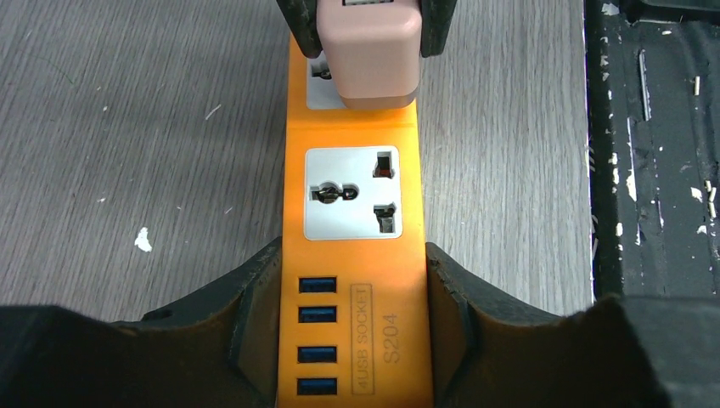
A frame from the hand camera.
Q: How far away does the orange socket strip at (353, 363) sit from the point where this was shot? [centimeters] A rough figure will do.
A: 11
